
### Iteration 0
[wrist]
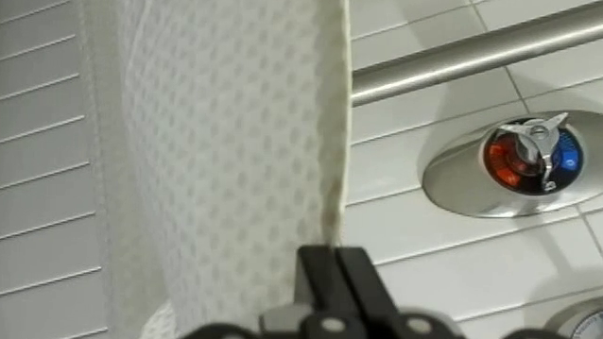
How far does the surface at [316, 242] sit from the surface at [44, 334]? About 60.6 centimeters apart.
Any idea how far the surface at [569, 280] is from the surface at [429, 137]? Looks like 20.6 centimeters.
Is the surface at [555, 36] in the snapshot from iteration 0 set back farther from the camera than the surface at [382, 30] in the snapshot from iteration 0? no

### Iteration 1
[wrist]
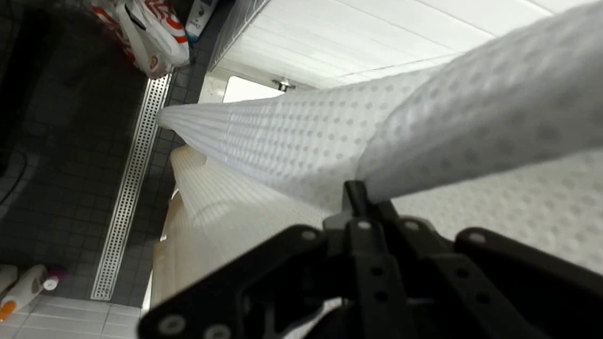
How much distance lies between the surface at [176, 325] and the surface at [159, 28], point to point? The distance is about 118.3 centimeters.
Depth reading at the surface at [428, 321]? Estimated at 8.9 centimeters.
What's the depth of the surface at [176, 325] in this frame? 8.3 centimeters from the camera.
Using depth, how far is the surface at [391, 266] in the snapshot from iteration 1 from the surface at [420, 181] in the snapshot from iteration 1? Just about 5.6 centimeters.
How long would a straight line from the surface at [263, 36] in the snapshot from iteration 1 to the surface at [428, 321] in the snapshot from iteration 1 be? 61.4 centimeters

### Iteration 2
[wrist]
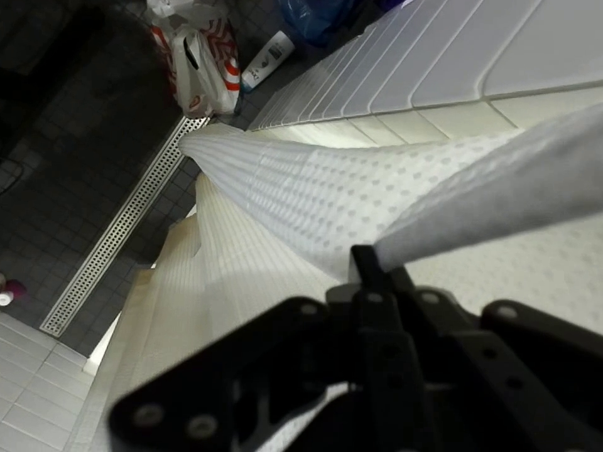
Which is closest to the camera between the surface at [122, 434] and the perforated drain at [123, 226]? That would be the surface at [122, 434].
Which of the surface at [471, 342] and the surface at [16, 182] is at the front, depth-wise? The surface at [471, 342].
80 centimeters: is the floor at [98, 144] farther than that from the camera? yes

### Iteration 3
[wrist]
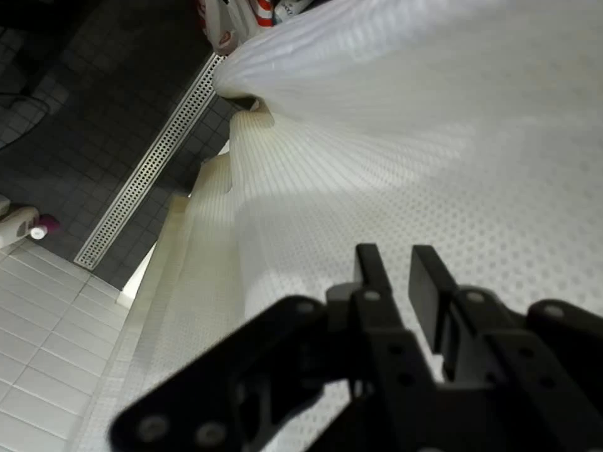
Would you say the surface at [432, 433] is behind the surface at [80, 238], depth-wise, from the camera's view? no
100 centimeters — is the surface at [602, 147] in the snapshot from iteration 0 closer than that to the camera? yes
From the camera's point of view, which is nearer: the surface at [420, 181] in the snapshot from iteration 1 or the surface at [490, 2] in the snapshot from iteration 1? The surface at [420, 181] in the snapshot from iteration 1 is nearer.
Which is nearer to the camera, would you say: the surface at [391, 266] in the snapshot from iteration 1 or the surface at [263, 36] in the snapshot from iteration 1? Looks like the surface at [391, 266] in the snapshot from iteration 1.
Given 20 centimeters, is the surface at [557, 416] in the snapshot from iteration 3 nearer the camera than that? yes
